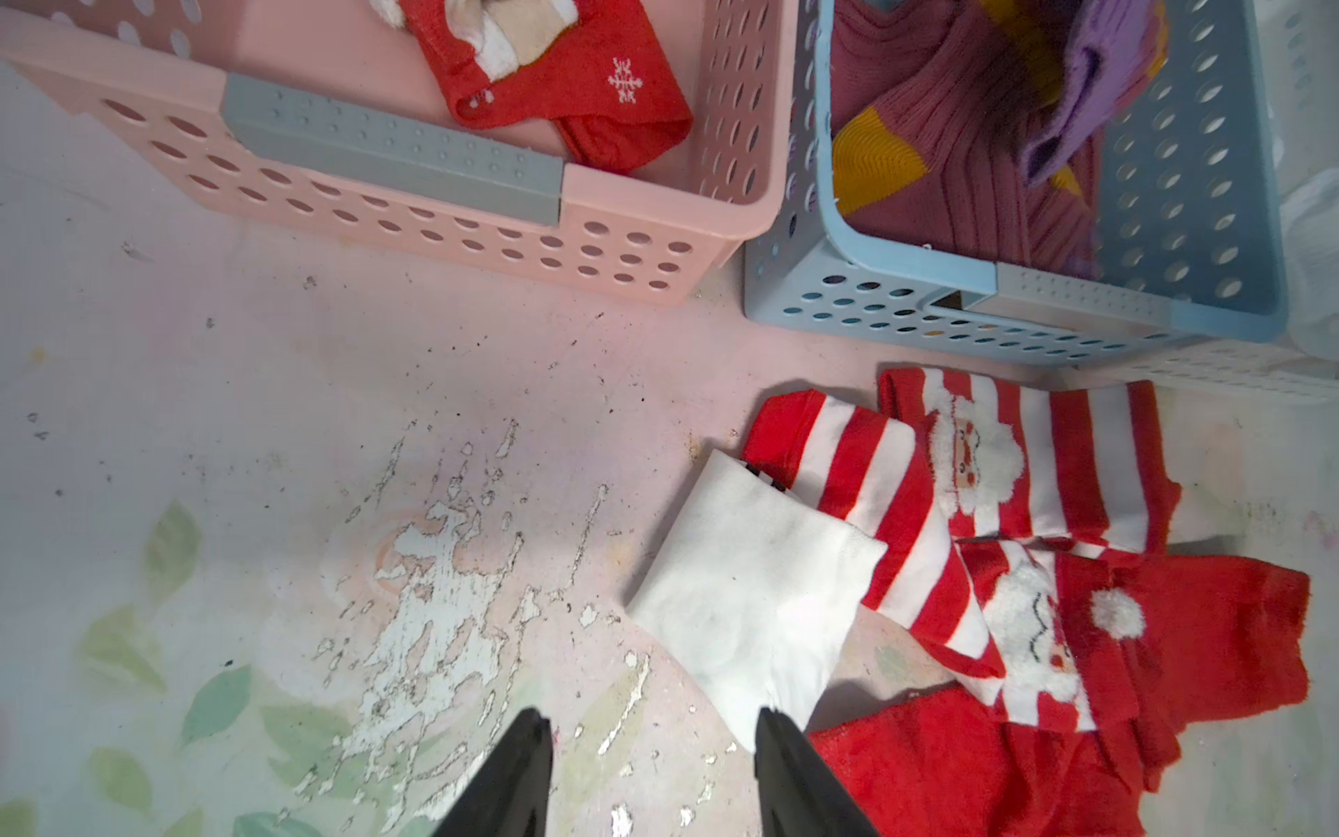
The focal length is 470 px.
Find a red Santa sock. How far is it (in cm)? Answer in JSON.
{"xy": [1043, 463], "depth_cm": 24.5}
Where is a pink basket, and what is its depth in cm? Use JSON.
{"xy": [644, 231], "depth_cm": 14.2}
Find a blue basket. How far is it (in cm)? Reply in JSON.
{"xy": [1188, 213], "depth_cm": 21.6}
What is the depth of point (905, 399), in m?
0.234
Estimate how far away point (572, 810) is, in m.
0.185
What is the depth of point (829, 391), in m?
0.234
